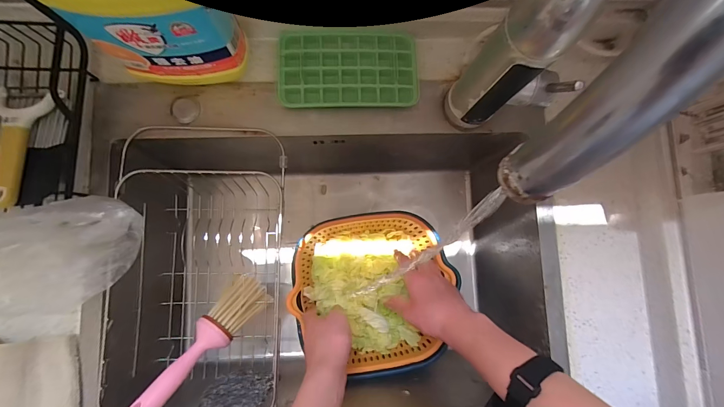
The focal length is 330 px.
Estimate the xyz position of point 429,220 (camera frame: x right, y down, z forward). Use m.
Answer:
(0.129, 0.031, 0.625)

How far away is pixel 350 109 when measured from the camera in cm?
44.2

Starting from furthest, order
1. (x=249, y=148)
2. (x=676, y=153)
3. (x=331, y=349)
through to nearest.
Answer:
(x=249, y=148) > (x=676, y=153) > (x=331, y=349)

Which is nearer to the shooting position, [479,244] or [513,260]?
[513,260]

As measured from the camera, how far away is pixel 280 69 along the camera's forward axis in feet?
1.386

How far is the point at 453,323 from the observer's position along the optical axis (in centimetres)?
40.3

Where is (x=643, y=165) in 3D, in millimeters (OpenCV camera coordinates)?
(365, -49, 426)

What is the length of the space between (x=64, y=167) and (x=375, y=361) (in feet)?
1.593

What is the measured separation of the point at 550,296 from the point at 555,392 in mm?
150

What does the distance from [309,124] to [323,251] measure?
0.226 metres

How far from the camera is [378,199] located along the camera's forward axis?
25.19 inches

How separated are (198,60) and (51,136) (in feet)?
0.644

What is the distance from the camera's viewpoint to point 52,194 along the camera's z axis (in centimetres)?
37.4

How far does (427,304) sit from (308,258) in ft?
0.692

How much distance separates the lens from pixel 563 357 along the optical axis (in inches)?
16.52

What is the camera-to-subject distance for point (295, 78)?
0.422 meters

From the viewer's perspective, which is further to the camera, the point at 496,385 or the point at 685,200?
the point at 685,200

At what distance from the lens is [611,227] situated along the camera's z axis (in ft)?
1.491

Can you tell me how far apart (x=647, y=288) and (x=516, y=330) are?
174 millimetres

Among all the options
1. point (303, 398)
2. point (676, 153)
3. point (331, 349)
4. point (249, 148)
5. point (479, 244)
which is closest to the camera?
point (303, 398)

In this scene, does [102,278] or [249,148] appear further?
[249,148]

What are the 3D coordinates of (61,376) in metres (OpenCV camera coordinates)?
(-0.342, 0.198, 0.374)

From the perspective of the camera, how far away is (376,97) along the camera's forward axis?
42.8cm
